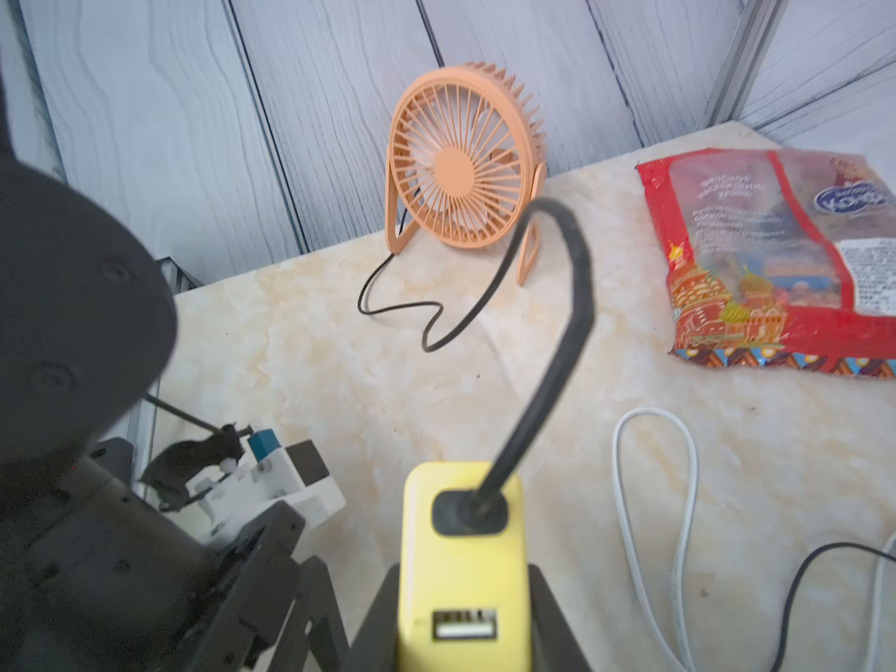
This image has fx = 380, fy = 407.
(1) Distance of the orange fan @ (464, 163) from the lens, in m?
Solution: 0.309 meters
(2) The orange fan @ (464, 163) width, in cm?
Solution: 13.3 centimeters
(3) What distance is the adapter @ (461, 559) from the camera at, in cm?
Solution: 7.2 centimeters
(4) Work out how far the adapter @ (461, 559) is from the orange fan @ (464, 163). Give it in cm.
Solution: 29.8 centimeters
